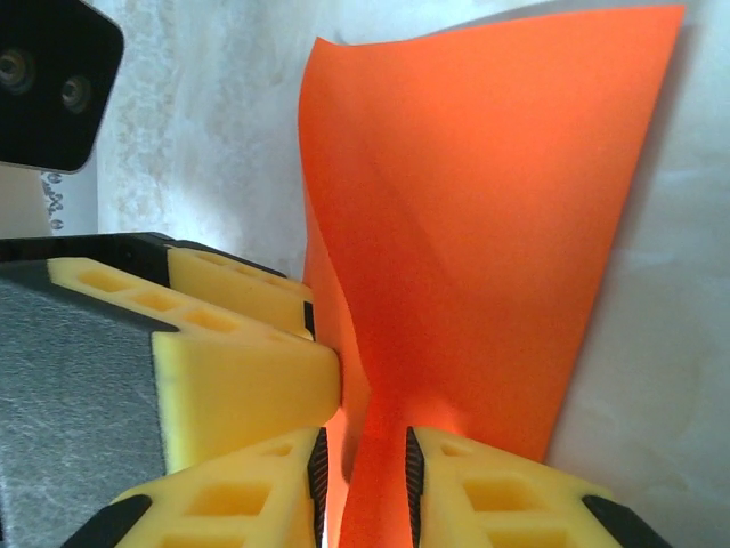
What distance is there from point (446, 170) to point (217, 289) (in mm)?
77

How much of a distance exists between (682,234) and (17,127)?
139mm

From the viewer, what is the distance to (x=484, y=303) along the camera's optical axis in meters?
0.095

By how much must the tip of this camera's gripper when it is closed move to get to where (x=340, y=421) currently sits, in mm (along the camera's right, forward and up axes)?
(-7, 15, 1)

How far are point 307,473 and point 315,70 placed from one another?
11.5 cm

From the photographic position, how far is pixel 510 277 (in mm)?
89

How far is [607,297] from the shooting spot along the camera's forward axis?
0.249ft

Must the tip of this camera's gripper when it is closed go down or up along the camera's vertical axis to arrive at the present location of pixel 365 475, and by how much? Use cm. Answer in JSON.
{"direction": "down", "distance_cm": 1.7}

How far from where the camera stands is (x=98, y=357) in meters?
0.075

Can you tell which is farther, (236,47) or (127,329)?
(236,47)

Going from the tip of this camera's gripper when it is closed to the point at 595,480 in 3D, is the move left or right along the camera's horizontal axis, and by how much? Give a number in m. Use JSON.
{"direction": "right", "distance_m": 0.040}

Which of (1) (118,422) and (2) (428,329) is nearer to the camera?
(1) (118,422)

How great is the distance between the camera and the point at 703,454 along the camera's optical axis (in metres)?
0.066

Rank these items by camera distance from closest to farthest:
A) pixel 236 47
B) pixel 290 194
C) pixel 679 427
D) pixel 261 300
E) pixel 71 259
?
pixel 679 427
pixel 71 259
pixel 261 300
pixel 290 194
pixel 236 47

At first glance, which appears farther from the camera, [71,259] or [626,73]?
[71,259]

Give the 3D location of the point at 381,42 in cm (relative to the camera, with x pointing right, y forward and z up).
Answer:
(0.4, 11.8, 6.3)

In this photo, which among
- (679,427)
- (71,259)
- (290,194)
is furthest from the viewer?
(290,194)

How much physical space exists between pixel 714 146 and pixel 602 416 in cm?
4.6

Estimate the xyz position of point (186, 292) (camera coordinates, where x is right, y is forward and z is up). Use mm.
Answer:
(-54, 136, -4)

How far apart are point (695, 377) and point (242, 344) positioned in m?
0.074

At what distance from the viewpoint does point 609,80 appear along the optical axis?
7.3 centimetres

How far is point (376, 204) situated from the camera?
0.396ft

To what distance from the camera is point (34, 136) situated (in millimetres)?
111

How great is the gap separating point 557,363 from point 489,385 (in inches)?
0.64

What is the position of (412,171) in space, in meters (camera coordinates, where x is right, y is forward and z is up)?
(0.011, 0.109, 0.026)

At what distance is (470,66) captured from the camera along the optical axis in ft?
0.307

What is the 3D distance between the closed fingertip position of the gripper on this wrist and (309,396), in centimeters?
1.6
